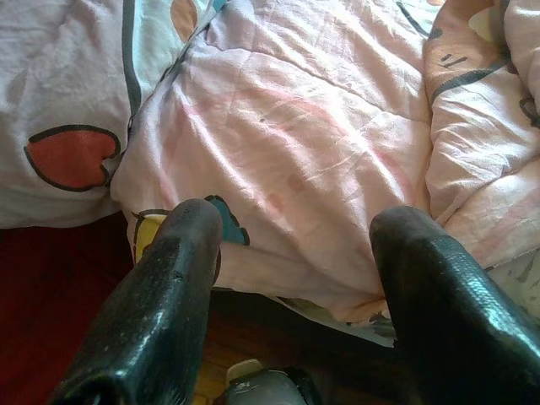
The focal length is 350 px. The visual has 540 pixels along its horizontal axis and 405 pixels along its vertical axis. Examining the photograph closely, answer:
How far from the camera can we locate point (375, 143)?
0.872 feet

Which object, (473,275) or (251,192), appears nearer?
(473,275)

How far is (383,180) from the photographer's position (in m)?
0.25

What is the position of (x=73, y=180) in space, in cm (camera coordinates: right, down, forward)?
(-15.2, -1.7, 26.6)

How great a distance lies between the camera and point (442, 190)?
22.7cm

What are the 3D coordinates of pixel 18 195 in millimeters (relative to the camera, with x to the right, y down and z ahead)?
(-183, -5, 249)

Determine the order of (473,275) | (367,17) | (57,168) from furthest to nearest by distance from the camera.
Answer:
1. (367,17)
2. (57,168)
3. (473,275)

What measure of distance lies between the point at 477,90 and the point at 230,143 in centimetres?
19.4

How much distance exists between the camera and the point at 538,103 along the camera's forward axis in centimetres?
23.6

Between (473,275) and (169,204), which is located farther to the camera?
(169,204)

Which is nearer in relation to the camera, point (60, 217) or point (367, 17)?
point (60, 217)

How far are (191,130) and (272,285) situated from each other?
0.15 m

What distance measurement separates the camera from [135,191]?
0.26 meters

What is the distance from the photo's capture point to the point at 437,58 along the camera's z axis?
298mm

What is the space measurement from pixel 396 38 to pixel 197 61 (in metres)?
0.19

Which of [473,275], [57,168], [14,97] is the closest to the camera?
[473,275]

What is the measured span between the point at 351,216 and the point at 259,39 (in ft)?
0.59

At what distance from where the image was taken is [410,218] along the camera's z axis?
0.290ft

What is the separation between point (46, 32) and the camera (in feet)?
0.76

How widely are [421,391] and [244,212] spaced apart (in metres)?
0.20

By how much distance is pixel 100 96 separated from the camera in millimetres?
240

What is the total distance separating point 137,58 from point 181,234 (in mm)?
226

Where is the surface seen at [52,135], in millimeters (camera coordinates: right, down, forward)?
(-150, -46, 236)
